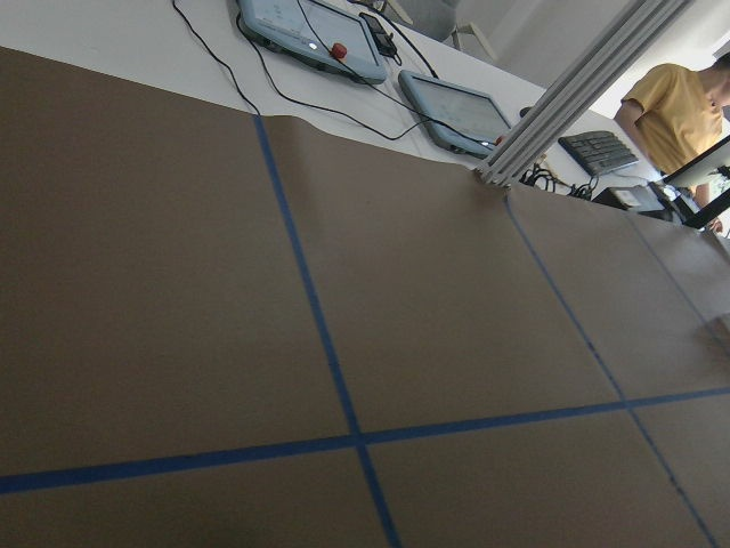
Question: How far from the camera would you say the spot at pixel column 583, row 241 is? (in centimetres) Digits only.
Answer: 77.9

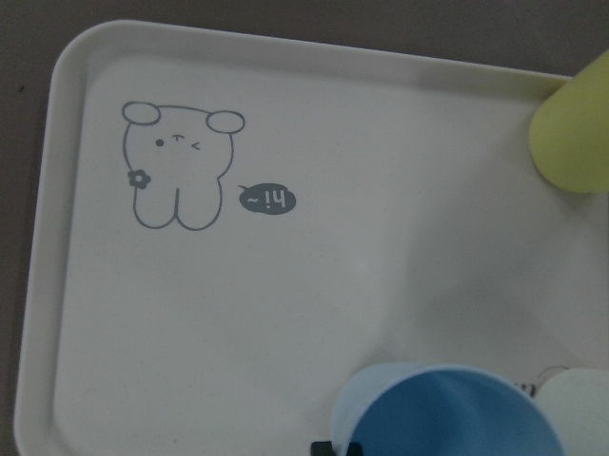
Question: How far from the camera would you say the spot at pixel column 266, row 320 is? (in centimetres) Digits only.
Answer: 22.1

